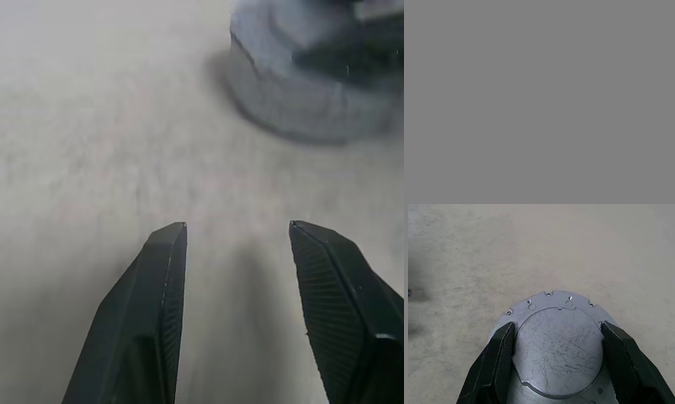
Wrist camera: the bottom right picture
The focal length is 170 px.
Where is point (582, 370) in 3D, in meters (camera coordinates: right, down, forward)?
(0.023, 0.035, 0.086)

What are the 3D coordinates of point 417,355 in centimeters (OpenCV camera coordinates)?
(-7.8, 3.3, 10.5)

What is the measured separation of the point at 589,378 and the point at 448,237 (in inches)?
7.28

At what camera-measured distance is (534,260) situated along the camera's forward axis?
157 mm

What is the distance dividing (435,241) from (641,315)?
20.5 centimetres

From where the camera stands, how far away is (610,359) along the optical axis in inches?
3.41

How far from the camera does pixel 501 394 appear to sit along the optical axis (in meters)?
0.069

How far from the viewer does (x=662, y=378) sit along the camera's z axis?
0.209ft

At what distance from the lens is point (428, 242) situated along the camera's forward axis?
0.165 meters

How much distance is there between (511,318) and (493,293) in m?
0.042

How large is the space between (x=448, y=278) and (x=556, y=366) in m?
0.116

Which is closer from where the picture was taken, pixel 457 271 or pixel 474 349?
pixel 474 349

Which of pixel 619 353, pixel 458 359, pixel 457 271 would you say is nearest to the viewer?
pixel 619 353

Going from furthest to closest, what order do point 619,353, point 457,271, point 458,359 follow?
point 457,271
point 458,359
point 619,353

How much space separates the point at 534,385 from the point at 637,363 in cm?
4.8

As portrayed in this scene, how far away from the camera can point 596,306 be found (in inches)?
4.23

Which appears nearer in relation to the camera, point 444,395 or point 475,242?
point 444,395

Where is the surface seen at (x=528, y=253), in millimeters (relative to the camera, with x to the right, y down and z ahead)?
(-10, -50, 162)

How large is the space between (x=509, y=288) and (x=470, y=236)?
8.2cm

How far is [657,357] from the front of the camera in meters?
0.113

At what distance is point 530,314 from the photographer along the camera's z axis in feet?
0.339

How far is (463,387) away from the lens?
0.209ft

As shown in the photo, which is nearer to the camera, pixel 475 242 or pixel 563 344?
pixel 563 344
